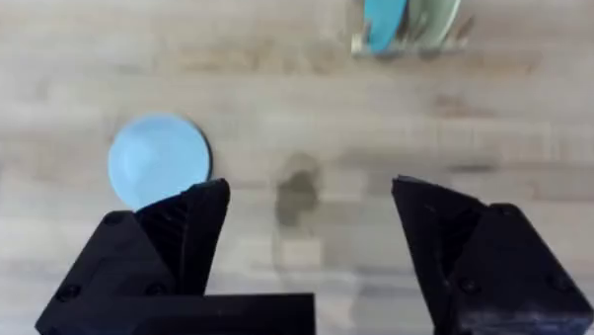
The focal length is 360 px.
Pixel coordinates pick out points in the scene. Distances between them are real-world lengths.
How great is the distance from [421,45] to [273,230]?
0.26m

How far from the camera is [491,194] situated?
0.39 meters

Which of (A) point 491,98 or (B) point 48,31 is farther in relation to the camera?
(B) point 48,31

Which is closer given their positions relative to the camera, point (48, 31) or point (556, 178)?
point (556, 178)

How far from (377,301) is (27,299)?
1.293 ft

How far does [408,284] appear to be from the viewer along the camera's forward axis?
0.39m

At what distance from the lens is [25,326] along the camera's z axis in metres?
0.42

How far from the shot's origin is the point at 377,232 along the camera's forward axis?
39.7 centimetres

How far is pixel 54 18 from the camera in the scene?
0.43 m

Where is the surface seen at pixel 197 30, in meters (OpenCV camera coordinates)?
(-0.116, -0.161, 0.422)

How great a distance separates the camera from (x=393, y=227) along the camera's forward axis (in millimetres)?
396

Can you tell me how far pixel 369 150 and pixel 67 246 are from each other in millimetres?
359

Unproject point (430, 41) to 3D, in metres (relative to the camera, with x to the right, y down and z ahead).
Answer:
(0.131, -0.123, 0.348)

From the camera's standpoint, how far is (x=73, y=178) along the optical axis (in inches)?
16.63

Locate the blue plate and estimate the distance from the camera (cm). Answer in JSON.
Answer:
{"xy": [158, 161], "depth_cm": 41.2}

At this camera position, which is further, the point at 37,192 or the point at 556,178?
the point at 37,192

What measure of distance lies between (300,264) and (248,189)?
10.2 cm

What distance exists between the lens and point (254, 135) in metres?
0.41

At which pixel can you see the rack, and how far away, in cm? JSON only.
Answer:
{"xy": [408, 47], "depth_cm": 39.1}
